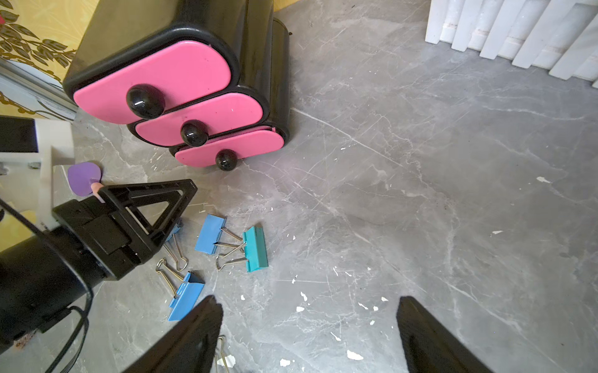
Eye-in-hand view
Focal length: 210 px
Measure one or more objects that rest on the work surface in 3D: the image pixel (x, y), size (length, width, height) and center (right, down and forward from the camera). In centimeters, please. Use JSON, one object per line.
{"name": "blue binder clip", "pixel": [255, 258], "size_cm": [6.6, 4.9, 1.8], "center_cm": [-7.5, 8.5, 28.5]}

